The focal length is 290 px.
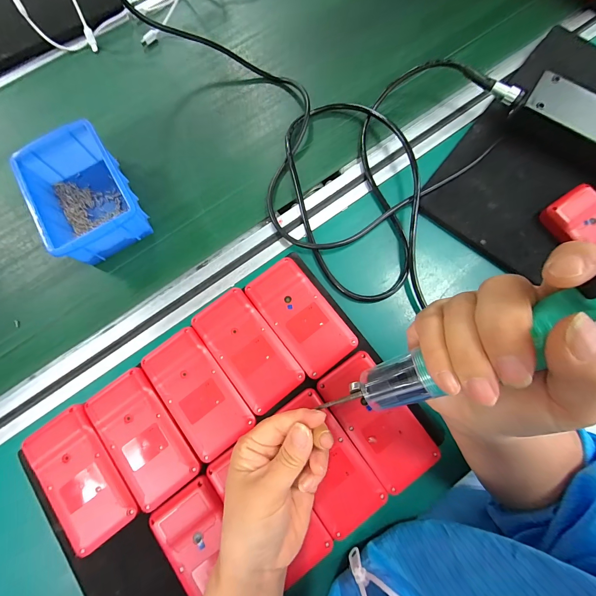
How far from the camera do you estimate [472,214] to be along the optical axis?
34.0 centimetres

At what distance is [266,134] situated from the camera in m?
0.392

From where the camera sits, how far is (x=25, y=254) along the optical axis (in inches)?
14.15

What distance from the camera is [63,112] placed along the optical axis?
0.394 meters

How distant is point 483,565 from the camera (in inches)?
7.91

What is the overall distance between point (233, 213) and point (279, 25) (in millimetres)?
338

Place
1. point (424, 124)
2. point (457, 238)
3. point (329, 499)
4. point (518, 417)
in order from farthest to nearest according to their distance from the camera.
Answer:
point (424, 124), point (457, 238), point (329, 499), point (518, 417)

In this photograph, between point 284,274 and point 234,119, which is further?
point 234,119

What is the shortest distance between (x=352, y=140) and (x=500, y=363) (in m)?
0.350

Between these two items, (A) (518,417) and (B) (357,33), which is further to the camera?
(B) (357,33)

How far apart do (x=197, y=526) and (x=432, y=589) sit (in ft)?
0.639

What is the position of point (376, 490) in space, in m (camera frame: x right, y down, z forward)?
(0.071, 0.175, 0.265)

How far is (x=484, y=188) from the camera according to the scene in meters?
0.351

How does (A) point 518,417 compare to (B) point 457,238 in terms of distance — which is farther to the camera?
(B) point 457,238

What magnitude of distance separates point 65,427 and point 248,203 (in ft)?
0.996

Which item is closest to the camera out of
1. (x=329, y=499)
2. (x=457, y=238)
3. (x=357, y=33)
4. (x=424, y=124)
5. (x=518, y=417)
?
(x=518, y=417)

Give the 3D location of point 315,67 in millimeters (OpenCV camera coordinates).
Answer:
(26, -339, 428)

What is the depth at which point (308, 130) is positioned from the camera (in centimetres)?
39.0

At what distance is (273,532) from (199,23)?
2.124ft

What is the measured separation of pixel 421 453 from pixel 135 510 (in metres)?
0.267

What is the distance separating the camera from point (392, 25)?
1.445 feet

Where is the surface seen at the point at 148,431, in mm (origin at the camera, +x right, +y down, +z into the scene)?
(-143, 128, 278)

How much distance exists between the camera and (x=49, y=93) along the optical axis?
410 mm
